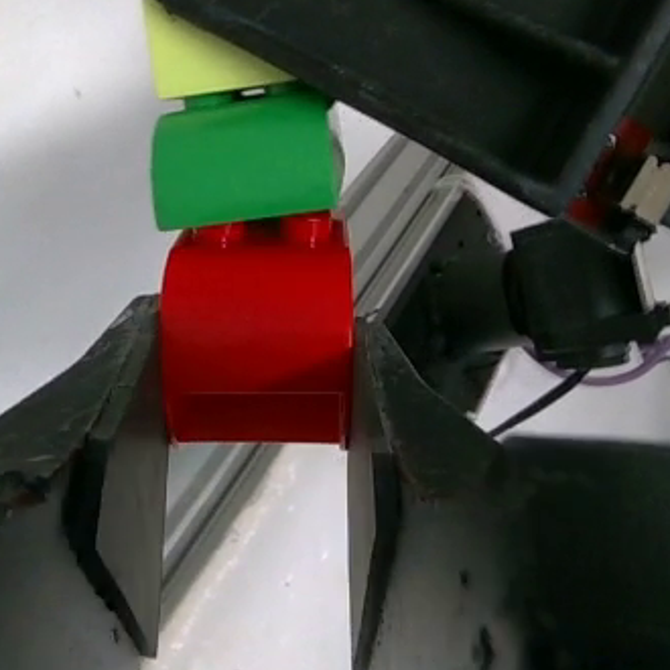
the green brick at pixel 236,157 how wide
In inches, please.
0.9 inches.
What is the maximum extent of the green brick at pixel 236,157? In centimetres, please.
3.2 centimetres.
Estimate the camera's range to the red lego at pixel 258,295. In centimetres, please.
13.4 centimetres.
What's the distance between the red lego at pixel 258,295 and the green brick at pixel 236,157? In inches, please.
0.9 inches.
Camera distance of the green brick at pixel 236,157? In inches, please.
5.3 inches.
